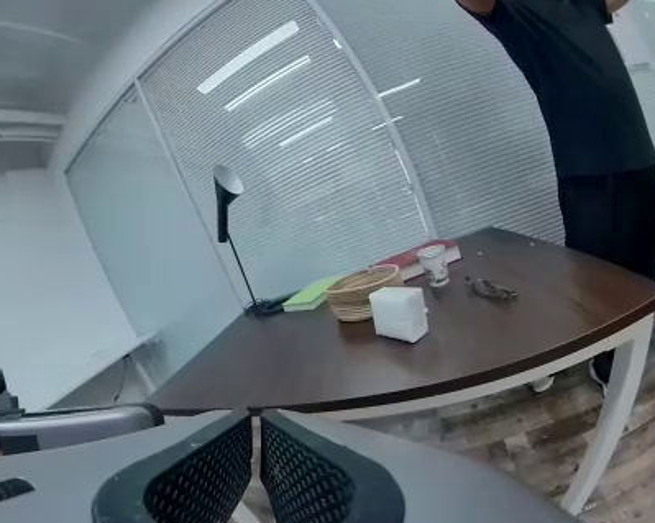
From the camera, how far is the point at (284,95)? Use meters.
about 1.082 meters
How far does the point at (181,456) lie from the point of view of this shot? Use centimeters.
about 5.5 centimeters
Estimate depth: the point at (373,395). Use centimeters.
about 35.1 centimeters
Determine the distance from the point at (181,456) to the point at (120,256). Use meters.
about 1.976 meters
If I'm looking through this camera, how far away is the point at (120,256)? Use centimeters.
about 140.2 centimeters
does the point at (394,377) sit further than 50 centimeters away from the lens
no
